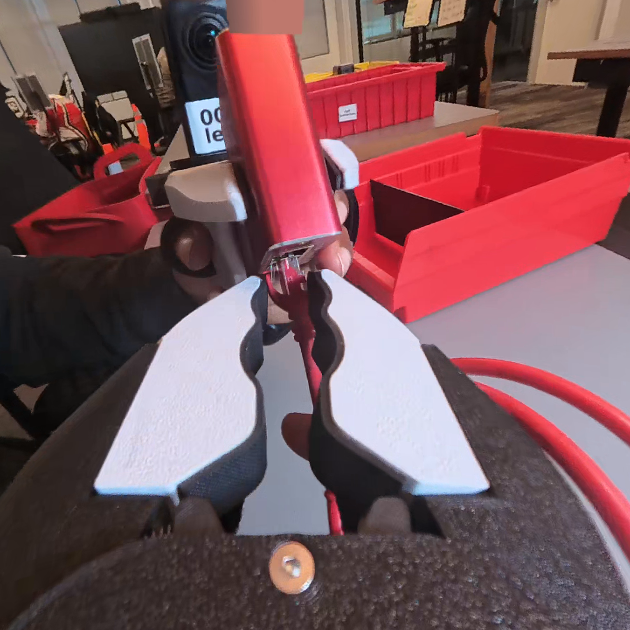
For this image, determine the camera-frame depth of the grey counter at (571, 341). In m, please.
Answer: 0.326 metres
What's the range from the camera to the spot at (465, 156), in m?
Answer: 0.537 metres
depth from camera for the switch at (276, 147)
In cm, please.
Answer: 10.3 centimetres
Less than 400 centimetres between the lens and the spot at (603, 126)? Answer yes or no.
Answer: Yes
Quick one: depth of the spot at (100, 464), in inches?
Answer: 2.6 inches
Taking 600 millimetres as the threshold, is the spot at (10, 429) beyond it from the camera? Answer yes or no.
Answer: No
